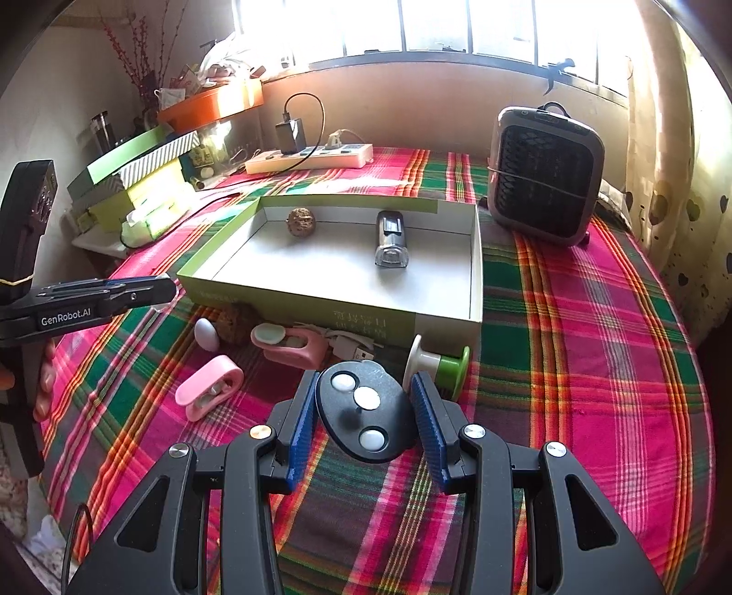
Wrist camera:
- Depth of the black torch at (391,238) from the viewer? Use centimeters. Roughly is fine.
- 23 centimeters.
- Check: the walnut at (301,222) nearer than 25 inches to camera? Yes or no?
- Yes.
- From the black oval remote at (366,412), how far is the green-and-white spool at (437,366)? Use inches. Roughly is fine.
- 2 inches.
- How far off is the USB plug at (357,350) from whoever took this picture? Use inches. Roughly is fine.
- 7 inches.
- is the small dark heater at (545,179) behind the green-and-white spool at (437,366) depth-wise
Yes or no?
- Yes.
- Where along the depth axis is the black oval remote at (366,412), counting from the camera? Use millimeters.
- 100 millimeters.
